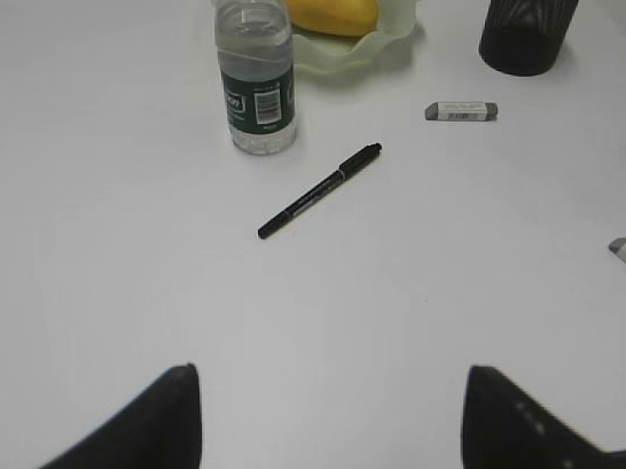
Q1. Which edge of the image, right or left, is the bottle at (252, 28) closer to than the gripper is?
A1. left

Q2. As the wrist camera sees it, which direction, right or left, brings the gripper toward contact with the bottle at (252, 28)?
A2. left

